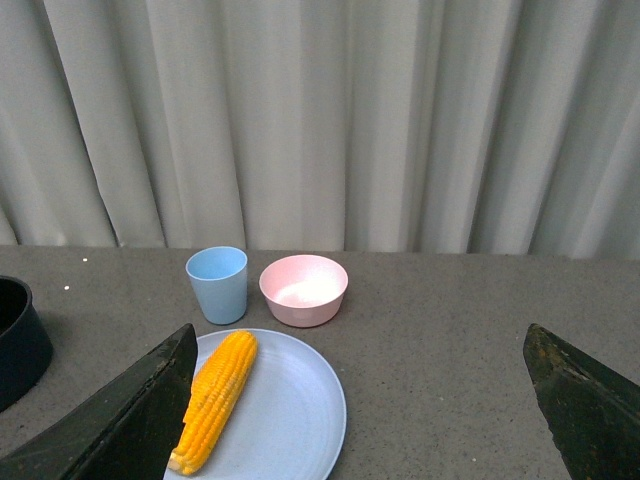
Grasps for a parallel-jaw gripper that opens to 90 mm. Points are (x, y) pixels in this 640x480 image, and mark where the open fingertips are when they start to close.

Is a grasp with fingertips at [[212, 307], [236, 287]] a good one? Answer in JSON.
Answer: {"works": false, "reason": "finger_hits_object"}

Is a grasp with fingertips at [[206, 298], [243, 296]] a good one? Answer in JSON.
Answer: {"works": false, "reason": "finger_hits_object"}

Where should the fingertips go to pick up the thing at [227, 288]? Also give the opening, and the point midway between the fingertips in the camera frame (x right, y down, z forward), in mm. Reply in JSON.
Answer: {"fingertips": [[185, 300], [257, 286]], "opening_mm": 90, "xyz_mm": [-124, 61, 505]}

